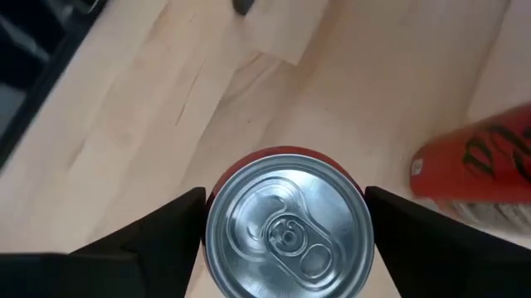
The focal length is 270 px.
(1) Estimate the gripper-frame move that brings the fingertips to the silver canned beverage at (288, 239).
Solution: Left 2 millimeters; down 5 millimeters; back 21 millimeters.
